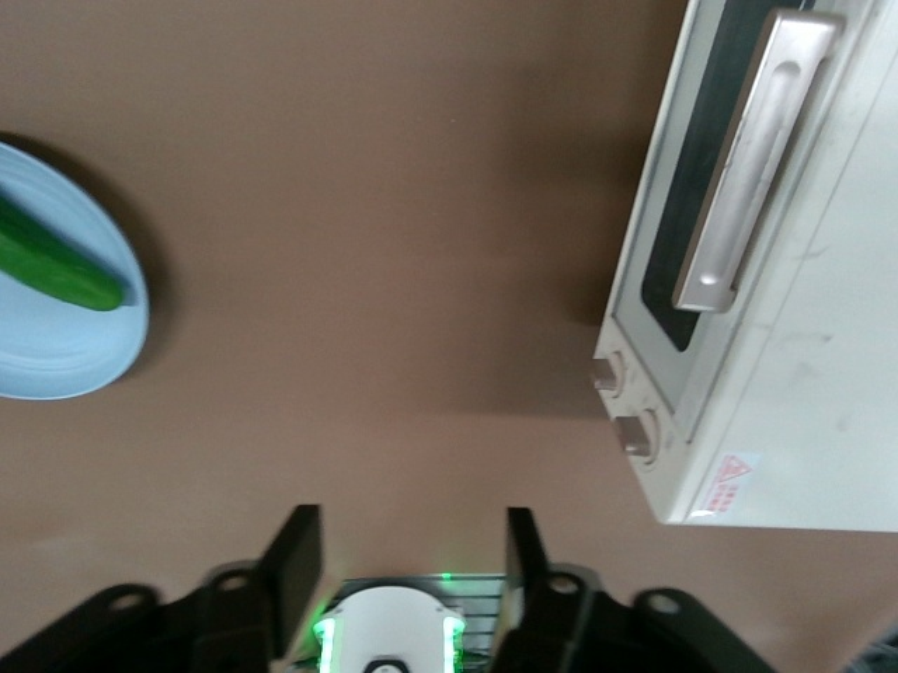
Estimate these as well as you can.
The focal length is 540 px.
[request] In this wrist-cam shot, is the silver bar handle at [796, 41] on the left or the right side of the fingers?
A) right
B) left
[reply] A) right
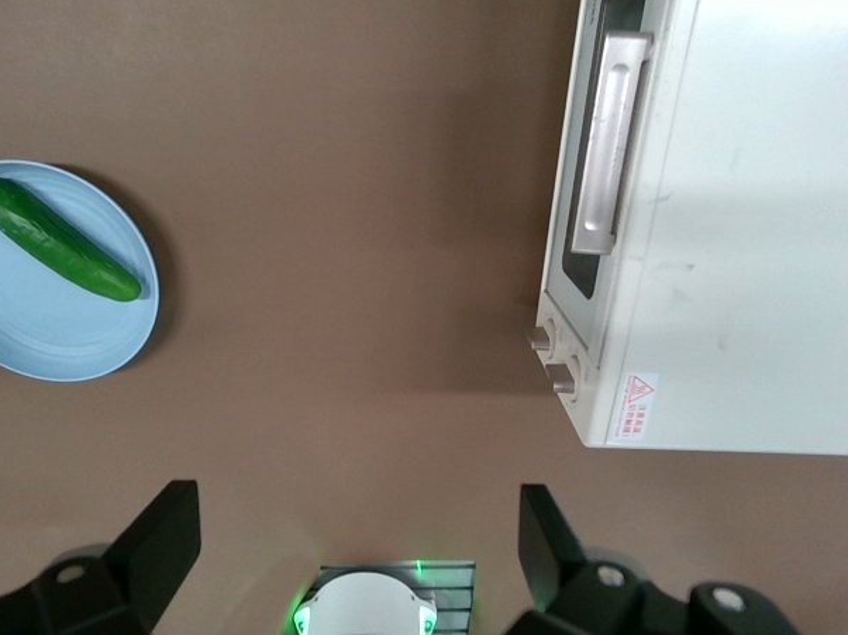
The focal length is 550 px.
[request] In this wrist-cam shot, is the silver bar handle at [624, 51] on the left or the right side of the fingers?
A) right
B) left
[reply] A) right
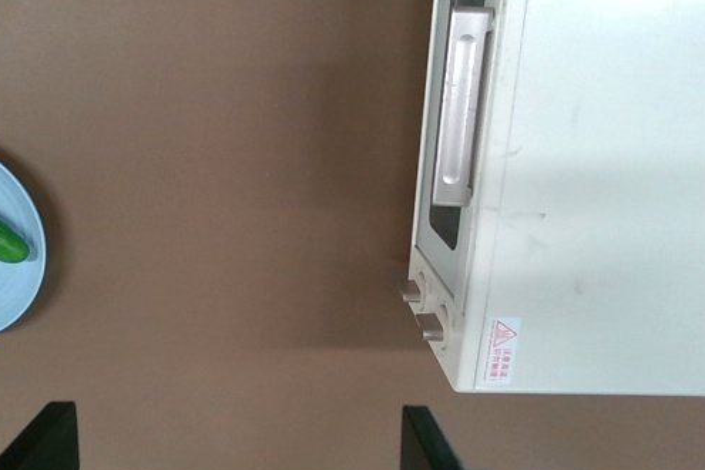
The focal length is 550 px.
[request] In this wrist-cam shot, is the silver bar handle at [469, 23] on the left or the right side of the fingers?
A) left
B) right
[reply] B) right
